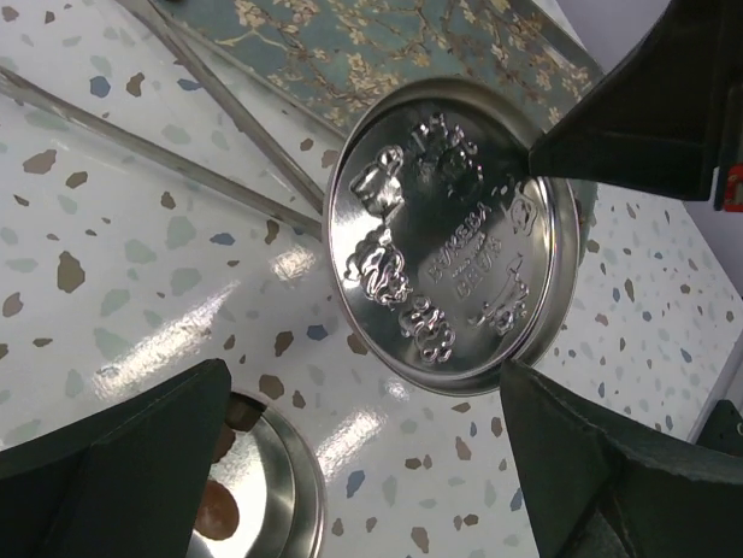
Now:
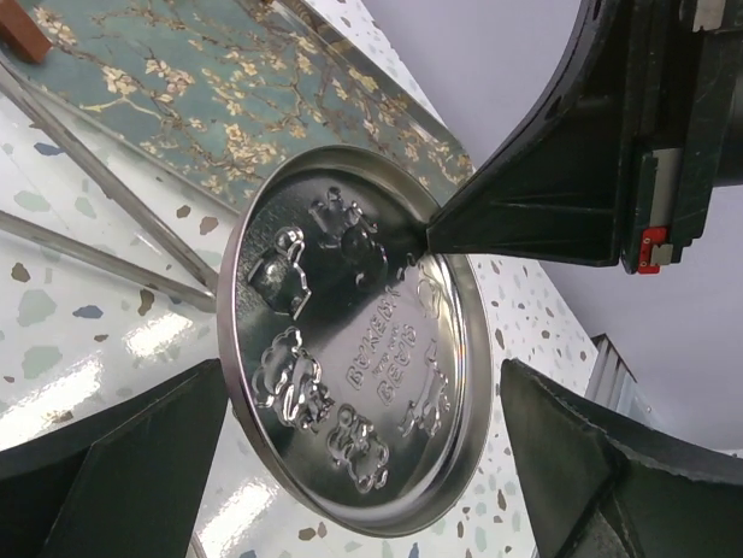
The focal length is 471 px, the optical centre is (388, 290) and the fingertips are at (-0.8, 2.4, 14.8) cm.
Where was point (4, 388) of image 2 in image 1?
[157, 302]
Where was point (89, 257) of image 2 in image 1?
[223, 187]
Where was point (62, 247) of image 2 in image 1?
[200, 178]
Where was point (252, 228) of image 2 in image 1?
[357, 147]
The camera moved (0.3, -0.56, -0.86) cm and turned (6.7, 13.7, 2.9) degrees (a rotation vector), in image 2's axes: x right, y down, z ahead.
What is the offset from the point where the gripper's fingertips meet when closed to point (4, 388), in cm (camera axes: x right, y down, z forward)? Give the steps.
Match in image 1: (157, 302)
Lens distortion: small, but the point shifts too little to triangulate reliably
Depth ≈ 25.6 cm
Right of the camera ≈ -21.2 cm
Down from the camera ≈ 5.4 cm
From the fingertips = (right, down, depth) - fingertips = (-21.2, 5.4, 25.6) - (-0.8, 2.4, 14.8) = (-20.4, 3.0, 10.8) cm
If I closed now, would that point be between the fingertips? no
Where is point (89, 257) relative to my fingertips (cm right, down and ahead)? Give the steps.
Match in image 1: (223, 187)
Lens distortion: small
With the camera's turn undone = (223, 187) rotated by (-6.7, -13.7, -2.9) degrees = (82, 247)
Shift in y = 247 - 257 = -10 px
Pixels from centre = 247 - 290 = -43 px
Depth = (focal length × move down - pixels from centre × move ahead) / shift = (471 × (-0.56) - (-43) × (-0.86)) / (-10) = (-263.76 - 36.98) / (-10) = -300.74 / (-10) = 30.1 cm
Right of the camera ≈ -19.3 cm
Down from the camera ≈ -2.2 cm
From the fingertips = (right, down, depth) - fingertips = (-19.3, -2.2, 30.1) - (-0.8, 2.4, 14.8) = (-18.5, -4.6, 15.3) cm
If I closed now, would that point be between the fingertips? no
